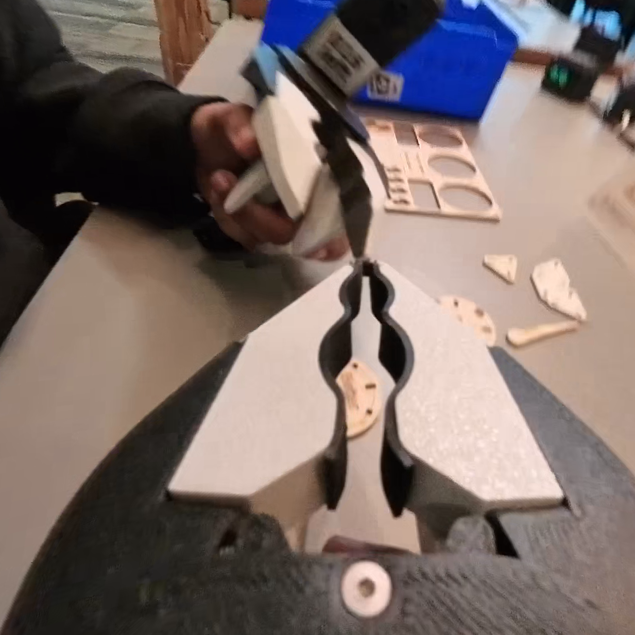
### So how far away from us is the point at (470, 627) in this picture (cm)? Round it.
Close to 5 cm.

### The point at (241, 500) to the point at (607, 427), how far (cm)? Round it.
Roughly 25 cm.

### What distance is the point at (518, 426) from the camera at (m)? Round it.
Around 0.07 m.

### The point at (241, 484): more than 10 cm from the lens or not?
No.

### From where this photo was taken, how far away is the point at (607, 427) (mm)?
228 mm from the camera.

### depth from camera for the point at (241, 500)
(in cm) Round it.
Close to 7 cm.

